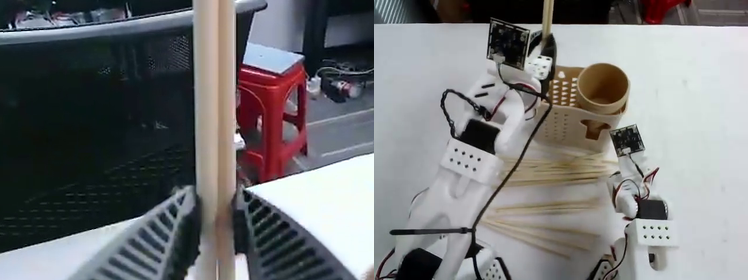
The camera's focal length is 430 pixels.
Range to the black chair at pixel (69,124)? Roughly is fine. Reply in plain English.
The depth at the black chair at pixel (69,124) is 595 mm.

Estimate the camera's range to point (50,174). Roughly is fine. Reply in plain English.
The z-distance from the camera to point (50,174) is 662 mm.

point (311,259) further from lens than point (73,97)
no

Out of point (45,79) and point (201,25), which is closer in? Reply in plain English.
When point (45,79) and point (201,25) are compared by distance to the camera, the closer is point (201,25).

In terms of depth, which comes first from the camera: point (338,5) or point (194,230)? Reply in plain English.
Of point (338,5) and point (194,230), nearest the camera position is point (194,230).

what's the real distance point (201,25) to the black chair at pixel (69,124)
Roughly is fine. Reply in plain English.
In the real scene, point (201,25) and the black chair at pixel (69,124) are separated by 506 mm, point to point.

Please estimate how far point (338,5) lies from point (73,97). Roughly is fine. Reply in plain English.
The actual distance between point (338,5) and point (73,97) is close to 1995 mm.

